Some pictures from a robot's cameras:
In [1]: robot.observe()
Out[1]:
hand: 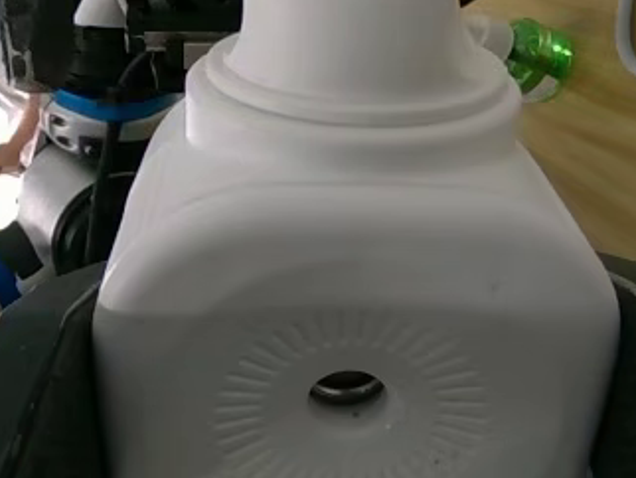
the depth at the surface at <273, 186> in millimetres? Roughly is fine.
The depth is 74 mm.

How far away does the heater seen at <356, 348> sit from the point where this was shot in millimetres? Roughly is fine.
Estimated at 81 mm.

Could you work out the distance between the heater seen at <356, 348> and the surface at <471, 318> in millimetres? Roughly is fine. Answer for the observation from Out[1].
I get 12 mm.

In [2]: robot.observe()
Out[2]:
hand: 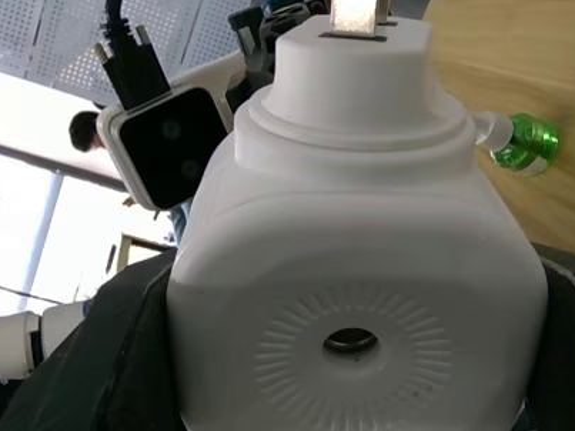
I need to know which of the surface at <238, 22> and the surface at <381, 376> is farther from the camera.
The surface at <238, 22>.

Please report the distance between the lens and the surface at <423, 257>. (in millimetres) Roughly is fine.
Estimated at 74 mm.

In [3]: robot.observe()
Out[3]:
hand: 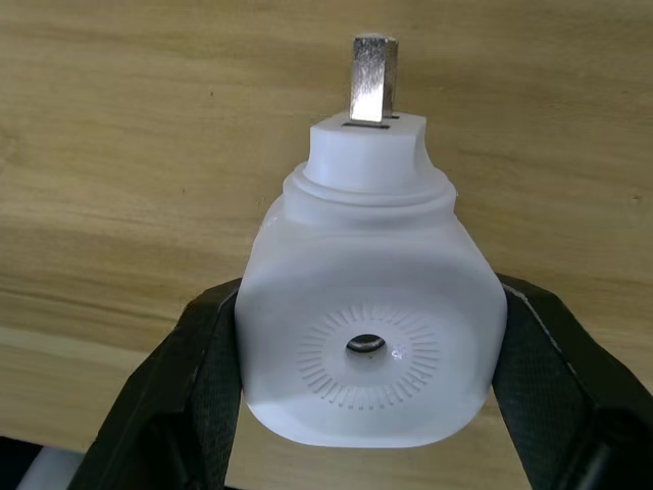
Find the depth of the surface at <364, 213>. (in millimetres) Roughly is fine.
About 73 mm.

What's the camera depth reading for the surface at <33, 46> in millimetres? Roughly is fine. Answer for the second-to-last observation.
Close to 1322 mm.

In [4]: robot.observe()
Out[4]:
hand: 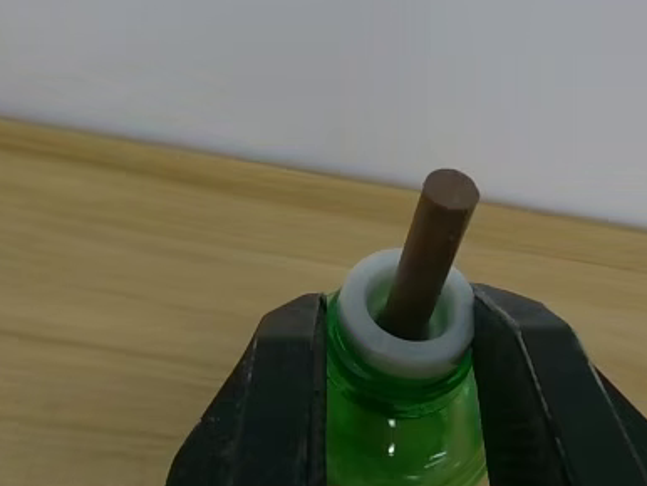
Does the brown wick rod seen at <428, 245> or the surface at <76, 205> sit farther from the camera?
The surface at <76, 205> is more distant.

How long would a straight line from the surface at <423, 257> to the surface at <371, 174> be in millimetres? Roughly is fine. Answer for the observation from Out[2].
roughly 13 mm

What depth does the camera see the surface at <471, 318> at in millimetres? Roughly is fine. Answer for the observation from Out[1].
I'd estimate 78 mm.

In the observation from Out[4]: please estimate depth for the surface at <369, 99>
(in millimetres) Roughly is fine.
Around 182 mm.

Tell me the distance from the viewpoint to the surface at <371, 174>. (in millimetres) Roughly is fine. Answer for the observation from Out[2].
About 75 mm from the camera.

